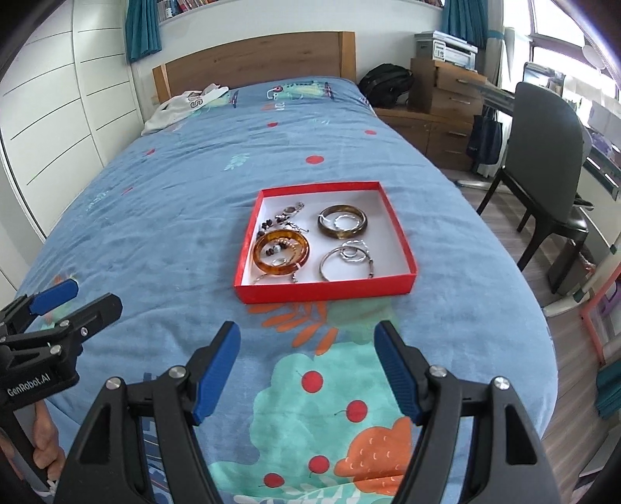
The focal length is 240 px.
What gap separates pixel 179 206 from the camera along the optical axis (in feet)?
1.409

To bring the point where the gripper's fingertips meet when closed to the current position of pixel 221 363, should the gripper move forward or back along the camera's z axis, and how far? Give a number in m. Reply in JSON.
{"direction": "back", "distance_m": 0.042}

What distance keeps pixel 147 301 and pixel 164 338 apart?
75 mm

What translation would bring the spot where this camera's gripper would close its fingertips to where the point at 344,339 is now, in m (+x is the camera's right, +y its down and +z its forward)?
(0.038, 0.045, 0.108)

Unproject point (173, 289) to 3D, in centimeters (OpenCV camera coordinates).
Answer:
(-18.5, 4.0, 29.2)

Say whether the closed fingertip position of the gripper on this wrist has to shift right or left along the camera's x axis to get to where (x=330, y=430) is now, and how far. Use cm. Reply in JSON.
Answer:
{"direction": "right", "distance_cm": 2.0}

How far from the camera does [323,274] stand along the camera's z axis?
0.296 meters

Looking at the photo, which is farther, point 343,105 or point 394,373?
point 343,105

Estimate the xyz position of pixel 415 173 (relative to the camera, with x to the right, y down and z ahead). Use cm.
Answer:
(24.3, -19.8, 47.0)

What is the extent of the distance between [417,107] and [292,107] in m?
1.050

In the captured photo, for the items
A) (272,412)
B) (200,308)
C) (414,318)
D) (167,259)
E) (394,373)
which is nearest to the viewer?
(394,373)

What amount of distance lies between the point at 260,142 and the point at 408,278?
1.973 feet

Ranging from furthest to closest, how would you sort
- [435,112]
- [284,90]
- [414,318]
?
[435,112] → [284,90] → [414,318]

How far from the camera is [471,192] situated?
1.324 meters

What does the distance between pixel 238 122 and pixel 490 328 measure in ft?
3.414

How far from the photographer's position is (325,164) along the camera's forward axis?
506 millimetres

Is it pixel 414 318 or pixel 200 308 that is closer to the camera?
pixel 414 318

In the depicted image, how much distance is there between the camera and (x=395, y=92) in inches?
47.80

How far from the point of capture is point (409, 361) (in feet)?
0.265

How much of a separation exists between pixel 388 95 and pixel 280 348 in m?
1.652

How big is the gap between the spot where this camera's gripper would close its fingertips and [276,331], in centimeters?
13.2

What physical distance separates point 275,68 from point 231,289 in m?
1.733

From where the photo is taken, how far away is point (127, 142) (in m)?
1.325

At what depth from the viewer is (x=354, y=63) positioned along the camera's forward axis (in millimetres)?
1243

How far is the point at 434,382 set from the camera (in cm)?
6.6

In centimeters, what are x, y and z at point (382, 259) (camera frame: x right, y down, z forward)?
(10.0, -0.2, 30.2)

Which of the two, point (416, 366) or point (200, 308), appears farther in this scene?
point (200, 308)
